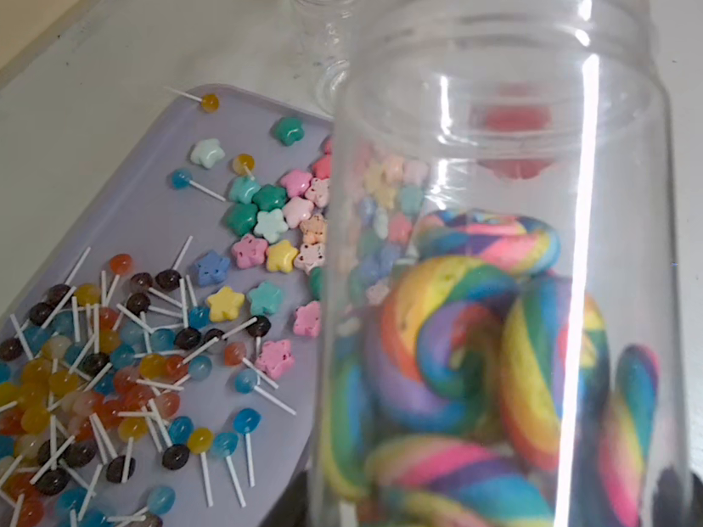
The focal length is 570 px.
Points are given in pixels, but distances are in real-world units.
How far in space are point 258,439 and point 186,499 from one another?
47 millimetres

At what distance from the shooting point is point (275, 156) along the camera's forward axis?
480mm

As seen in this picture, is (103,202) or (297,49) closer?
(103,202)

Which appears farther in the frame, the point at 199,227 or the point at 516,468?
the point at 199,227

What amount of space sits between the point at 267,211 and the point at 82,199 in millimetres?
142

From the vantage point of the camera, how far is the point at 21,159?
20.22 inches

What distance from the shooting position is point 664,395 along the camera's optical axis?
0.074 m

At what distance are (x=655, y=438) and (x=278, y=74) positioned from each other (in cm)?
49.5

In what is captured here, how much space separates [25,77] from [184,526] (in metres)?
0.379

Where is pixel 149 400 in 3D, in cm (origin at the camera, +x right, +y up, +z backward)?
(-11.6, -7.5, -40.8)

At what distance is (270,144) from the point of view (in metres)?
0.486

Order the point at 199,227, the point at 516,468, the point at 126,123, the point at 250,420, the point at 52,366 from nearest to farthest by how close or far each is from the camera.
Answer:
the point at 516,468
the point at 250,420
the point at 52,366
the point at 199,227
the point at 126,123

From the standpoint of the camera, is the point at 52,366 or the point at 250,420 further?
the point at 52,366

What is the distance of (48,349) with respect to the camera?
431mm

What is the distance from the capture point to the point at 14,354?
43.5cm

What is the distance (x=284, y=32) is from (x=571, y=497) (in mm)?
534

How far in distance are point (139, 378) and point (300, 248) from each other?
0.122m

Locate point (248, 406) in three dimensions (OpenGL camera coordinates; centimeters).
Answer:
(-5.8, -8.1, -40.3)

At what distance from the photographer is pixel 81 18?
59.4 cm

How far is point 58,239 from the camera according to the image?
1.569 feet

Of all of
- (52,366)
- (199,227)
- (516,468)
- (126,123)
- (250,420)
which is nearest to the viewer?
(516,468)

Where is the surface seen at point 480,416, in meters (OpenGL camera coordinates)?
(0.016, -0.017, -0.071)

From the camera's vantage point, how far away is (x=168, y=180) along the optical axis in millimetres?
484
